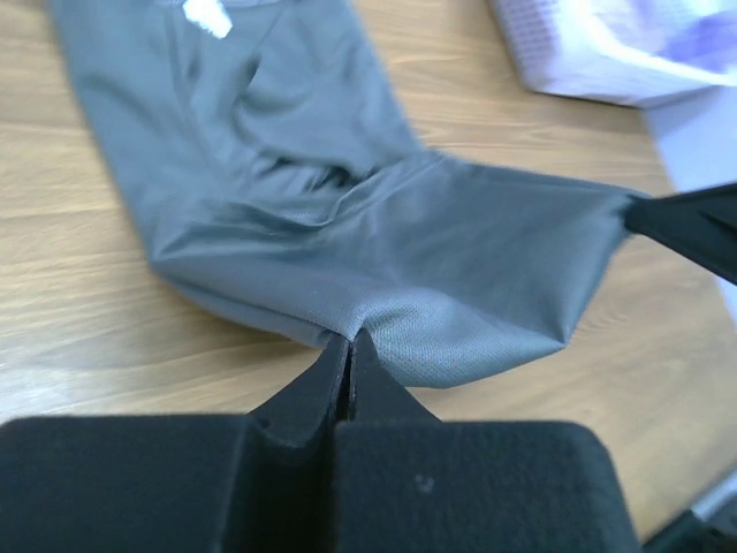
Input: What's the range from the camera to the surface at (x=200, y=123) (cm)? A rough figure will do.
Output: Looks like 30 cm.
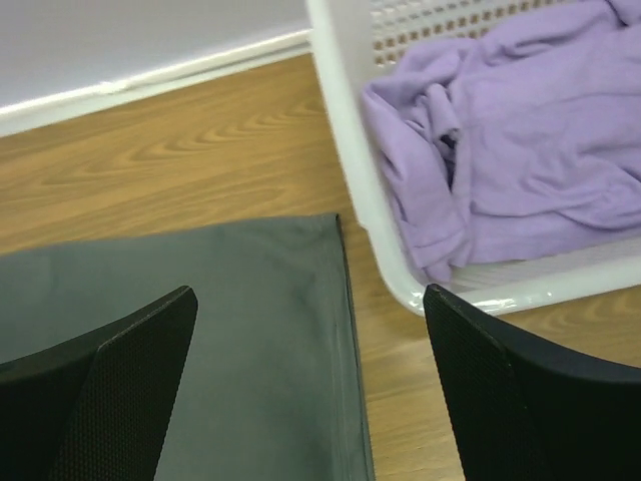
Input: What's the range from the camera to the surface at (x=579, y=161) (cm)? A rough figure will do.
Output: Looks like 29 cm.
